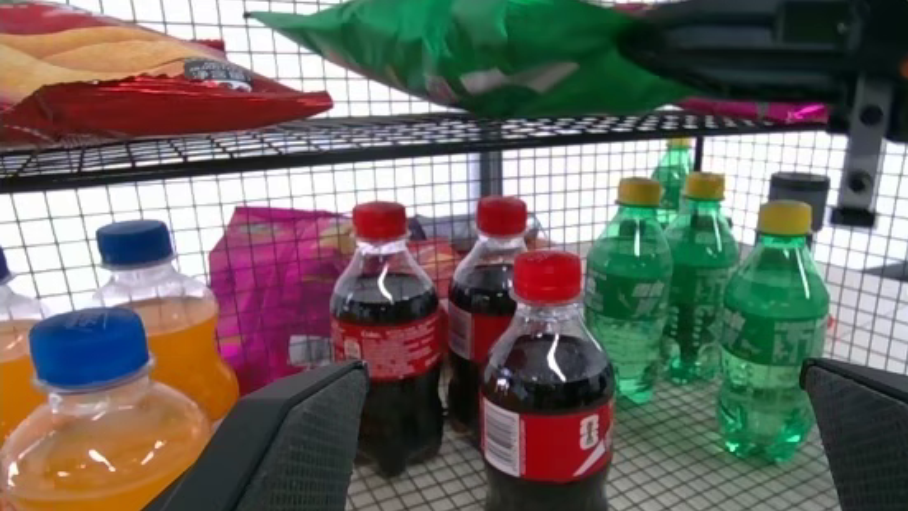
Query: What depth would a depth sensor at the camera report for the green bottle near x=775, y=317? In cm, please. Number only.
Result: 36.0
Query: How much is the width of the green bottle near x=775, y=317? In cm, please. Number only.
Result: 5.5
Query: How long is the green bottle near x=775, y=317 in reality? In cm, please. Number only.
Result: 15.2
